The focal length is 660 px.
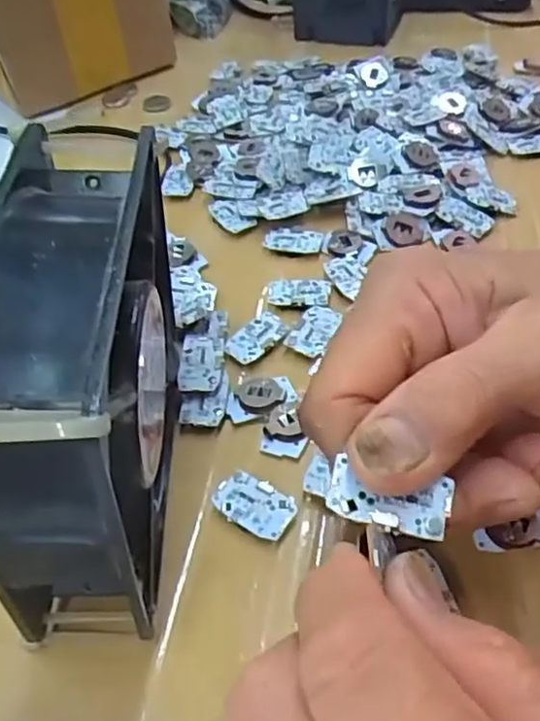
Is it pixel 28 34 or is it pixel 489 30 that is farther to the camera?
pixel 489 30

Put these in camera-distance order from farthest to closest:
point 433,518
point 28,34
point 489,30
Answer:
point 489,30
point 28,34
point 433,518

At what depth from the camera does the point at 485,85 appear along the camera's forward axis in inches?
17.10

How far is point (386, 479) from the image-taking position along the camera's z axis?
158 mm

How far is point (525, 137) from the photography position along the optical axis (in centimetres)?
38.8

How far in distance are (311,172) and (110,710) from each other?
0.28m

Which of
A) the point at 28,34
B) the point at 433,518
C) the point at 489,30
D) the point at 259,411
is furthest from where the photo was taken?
the point at 489,30

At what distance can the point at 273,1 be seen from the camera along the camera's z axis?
51.5 centimetres

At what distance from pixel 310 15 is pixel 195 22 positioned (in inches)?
3.79

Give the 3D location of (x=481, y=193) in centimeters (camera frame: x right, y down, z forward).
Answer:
(11.3, -8.9, 34.6)

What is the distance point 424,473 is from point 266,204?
0.717 feet

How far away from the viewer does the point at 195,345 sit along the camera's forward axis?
0.940ft

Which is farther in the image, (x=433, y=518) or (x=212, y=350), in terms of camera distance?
(x=212, y=350)

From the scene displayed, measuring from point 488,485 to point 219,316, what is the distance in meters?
0.16

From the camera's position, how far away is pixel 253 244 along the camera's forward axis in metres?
0.34

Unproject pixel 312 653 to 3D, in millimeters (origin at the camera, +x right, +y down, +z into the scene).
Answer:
(7, 50, 114)

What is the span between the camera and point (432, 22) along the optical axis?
53.4 cm

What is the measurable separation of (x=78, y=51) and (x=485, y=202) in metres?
0.29

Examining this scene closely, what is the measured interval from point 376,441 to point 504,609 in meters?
0.09

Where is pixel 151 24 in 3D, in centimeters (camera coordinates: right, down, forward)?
(-8.4, -23.8, 45.9)

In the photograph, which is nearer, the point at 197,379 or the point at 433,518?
the point at 433,518

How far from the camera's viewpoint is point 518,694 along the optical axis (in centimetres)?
12.3

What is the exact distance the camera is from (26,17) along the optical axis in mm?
409
